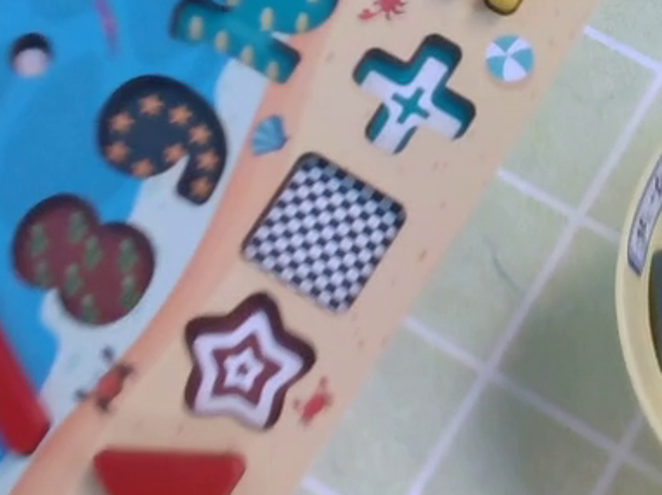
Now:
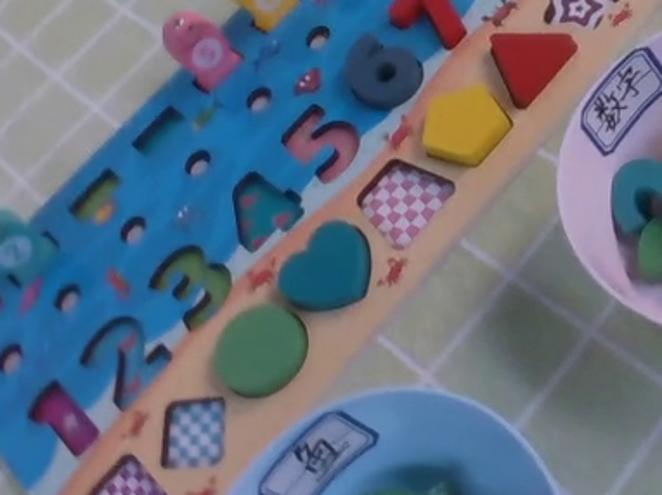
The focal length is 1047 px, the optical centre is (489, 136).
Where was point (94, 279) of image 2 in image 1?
out of view
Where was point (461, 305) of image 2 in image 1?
out of view
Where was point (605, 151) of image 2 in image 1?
out of view
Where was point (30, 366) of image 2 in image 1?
out of view
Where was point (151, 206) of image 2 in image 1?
out of view
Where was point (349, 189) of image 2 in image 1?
out of view
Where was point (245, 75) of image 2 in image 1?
out of view
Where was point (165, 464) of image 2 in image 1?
out of view
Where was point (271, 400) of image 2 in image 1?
out of view
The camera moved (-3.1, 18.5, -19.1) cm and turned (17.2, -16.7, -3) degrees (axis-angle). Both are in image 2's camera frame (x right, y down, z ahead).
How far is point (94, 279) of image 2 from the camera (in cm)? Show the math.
Match in image 1: out of view, so can't triangulate
Estimated depth ≈ 42.5 cm
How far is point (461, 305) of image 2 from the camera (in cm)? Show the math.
Match in image 1: out of view, so can't triangulate
Estimated depth ≈ 37.5 cm
